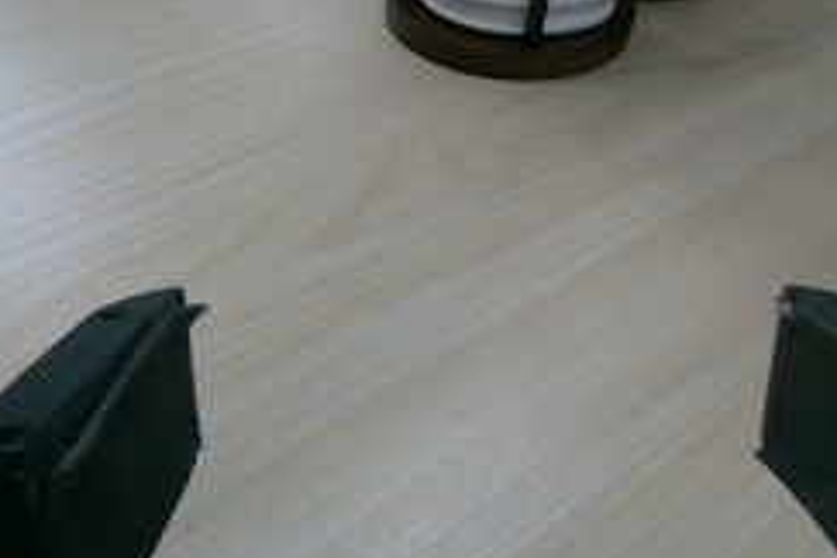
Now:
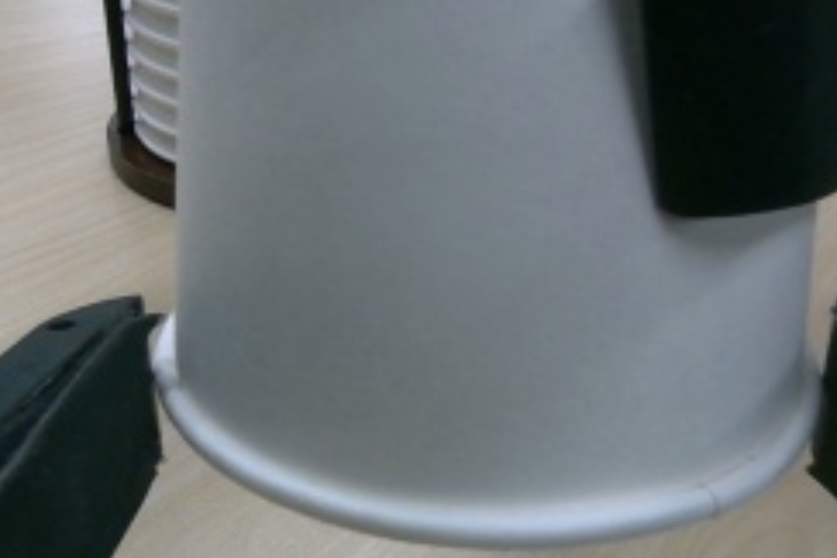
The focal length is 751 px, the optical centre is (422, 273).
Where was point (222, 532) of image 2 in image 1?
[534, 366]
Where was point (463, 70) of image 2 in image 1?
out of view
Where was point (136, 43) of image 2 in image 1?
out of view
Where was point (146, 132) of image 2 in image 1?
out of view
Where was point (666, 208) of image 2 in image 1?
moved
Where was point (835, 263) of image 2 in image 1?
out of view
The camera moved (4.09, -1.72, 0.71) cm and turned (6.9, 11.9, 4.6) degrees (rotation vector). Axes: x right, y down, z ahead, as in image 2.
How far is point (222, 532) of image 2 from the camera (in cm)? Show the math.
Match in image 1: (534, 366)
Lens distortion: small
Without the rotation = (534, 366) rotated by (-6.9, -11.9, -4.6) degrees = (389, 455)
Parallax in x = 389 − 222 = 167 px
Pixels from centre = 389 − 422 = -33 px
Depth = (focal length × move right − pixels from centre × move ahead) ÷ parallax = (751 × 4.09 − (-33) × 0.71) ÷ 167 = (3071.59 − (-23.43)) ÷ 167 = 3095.02 ÷ 167 = 18.5 cm
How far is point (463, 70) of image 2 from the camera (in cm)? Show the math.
Match in image 1: out of view, so can't triangulate
Depth by eye ≈ 5.5 cm
